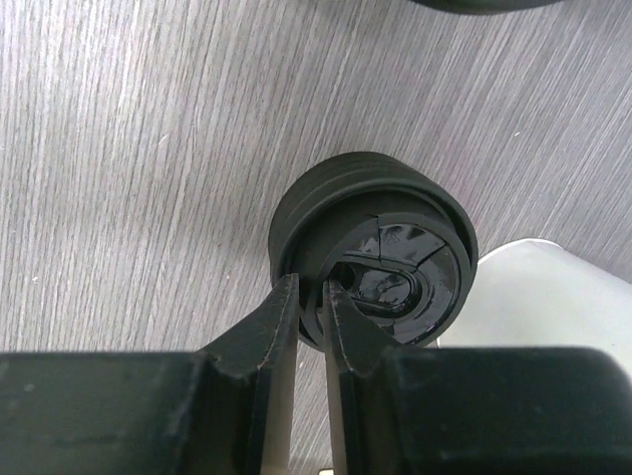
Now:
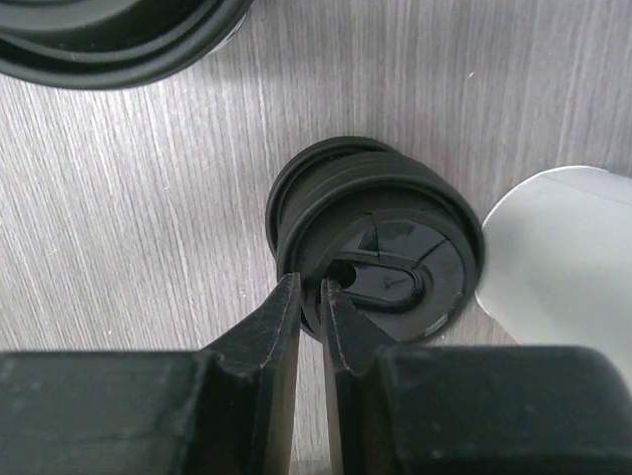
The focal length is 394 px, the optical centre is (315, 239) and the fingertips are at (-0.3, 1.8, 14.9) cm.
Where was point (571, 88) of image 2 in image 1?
[573, 177]
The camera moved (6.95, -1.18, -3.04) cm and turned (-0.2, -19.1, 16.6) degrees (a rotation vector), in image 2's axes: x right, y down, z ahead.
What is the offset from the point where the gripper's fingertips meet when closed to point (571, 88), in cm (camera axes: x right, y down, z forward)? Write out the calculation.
Same point in image 1: (573, 177)
Lens distortion: small
With the camera's turn undone = (573, 177) rotated by (0.2, 19.1, -16.6) degrees = (778, 34)
Shift in x = 778 - 571 = 207 px
Pixels from centre = 778 - 315 = 463 px
Depth = (focal length * move right - pixels from centre * move ahead) / shift = (394 * 6.95 - 463 * (-3.04)) / 207 = (2738.3 - (-1407.52)) / 207 = 4145.82 / 207 = 20.0 cm
Right of the camera ≈ 13.2 cm
Down from the camera ≈ -7.7 cm
Offset = (right, down, depth) - fingertips = (13.2, -7.7, 20.0) - (-0.3, 1.8, 14.9) = (13.5, -9.5, 5.1) cm
Between the fingers? no
